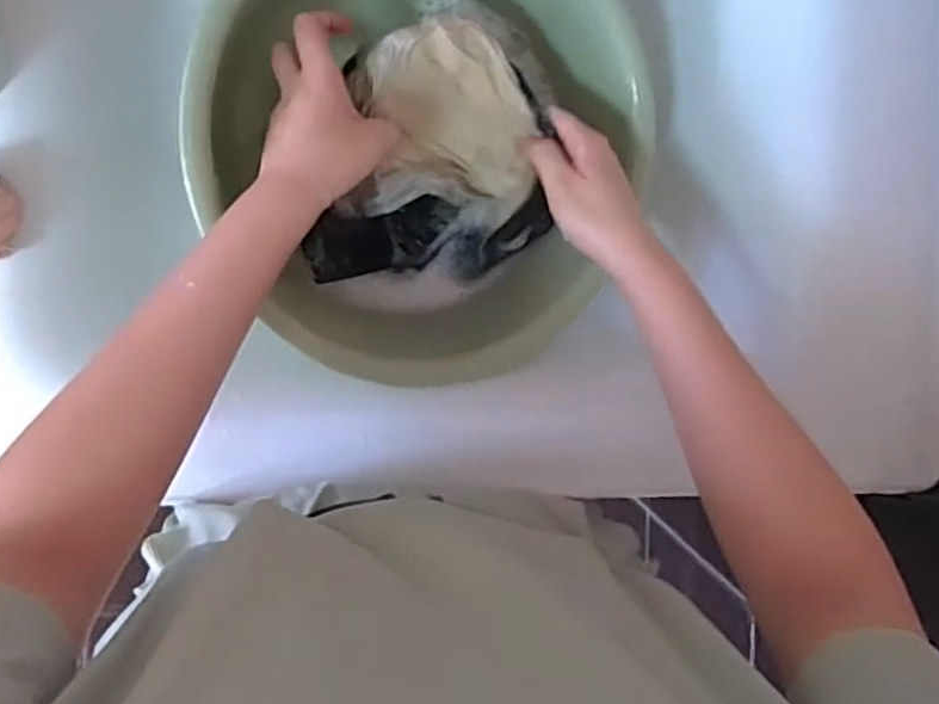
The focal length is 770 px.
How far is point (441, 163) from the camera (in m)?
0.470
